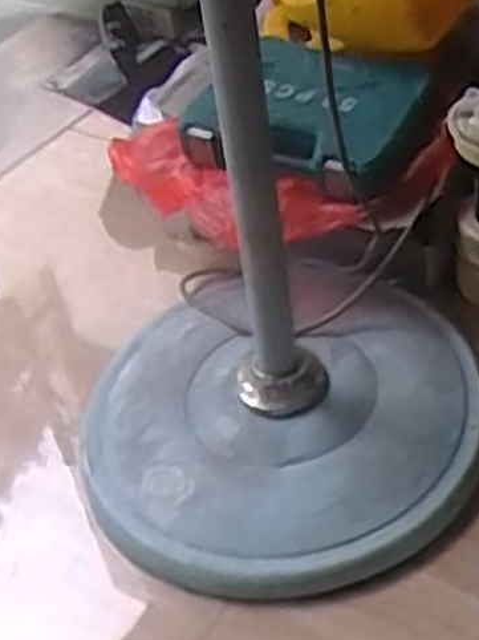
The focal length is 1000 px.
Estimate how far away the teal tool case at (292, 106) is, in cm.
110.0
